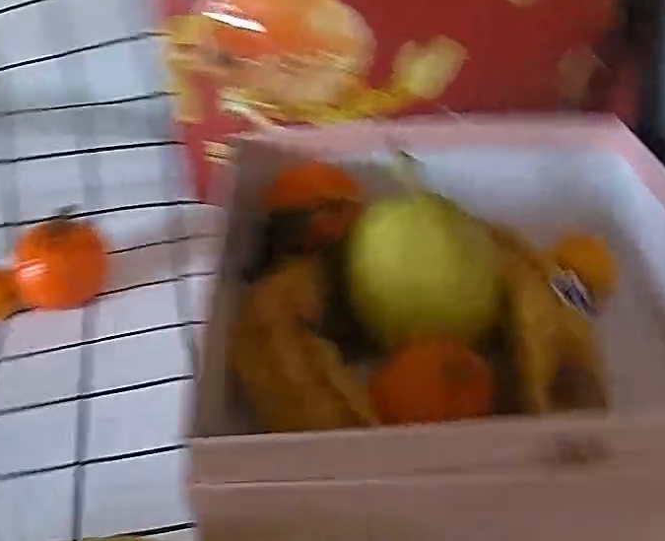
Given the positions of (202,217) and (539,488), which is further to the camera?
(202,217)

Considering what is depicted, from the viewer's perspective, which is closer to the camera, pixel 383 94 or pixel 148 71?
pixel 383 94

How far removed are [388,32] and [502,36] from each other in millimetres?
54

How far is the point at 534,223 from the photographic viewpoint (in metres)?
0.361

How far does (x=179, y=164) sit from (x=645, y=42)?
0.934 feet

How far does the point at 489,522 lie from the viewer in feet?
0.644

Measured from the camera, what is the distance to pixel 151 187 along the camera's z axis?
1.361ft

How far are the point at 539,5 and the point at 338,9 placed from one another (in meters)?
0.094

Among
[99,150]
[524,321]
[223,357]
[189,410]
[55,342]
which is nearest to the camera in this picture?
[189,410]

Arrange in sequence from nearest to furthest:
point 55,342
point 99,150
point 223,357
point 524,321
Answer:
point 223,357 → point 524,321 → point 55,342 → point 99,150

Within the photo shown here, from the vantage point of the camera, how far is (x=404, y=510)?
0.192 meters

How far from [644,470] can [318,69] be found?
23.3 cm

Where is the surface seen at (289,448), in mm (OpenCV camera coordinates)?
(-10, 44, 180)

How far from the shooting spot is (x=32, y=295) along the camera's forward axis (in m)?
0.333

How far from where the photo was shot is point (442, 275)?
26.5cm

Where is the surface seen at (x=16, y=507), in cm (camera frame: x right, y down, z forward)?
(-11.7, 8.7, 24.5)

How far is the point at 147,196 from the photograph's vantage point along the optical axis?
414 mm

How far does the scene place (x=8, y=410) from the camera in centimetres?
29.0

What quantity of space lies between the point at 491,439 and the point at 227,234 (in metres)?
0.140

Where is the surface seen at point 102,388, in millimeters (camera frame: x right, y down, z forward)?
(-97, 49, 298)

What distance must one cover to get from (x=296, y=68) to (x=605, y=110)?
6.30 inches

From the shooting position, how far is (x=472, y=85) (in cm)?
34.1
